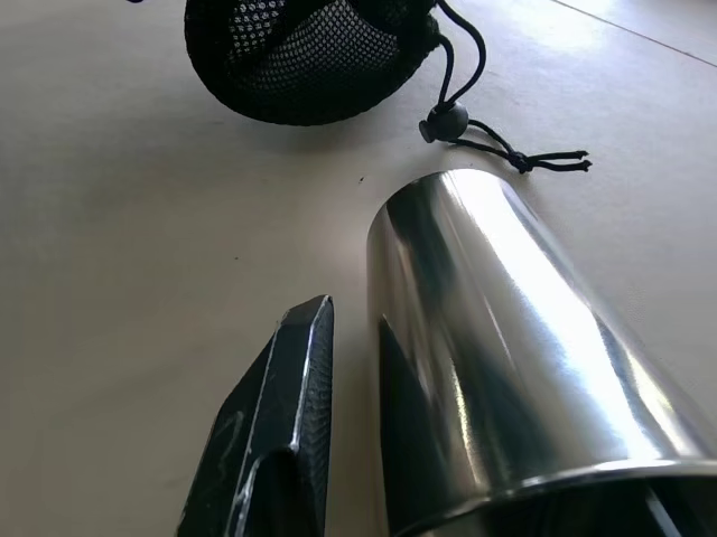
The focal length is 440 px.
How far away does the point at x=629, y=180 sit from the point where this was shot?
16.4 cm

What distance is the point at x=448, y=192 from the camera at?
11.4 cm

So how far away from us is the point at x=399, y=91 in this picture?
20.8 cm

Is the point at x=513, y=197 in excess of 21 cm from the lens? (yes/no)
no

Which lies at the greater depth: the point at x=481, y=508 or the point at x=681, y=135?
the point at x=681, y=135

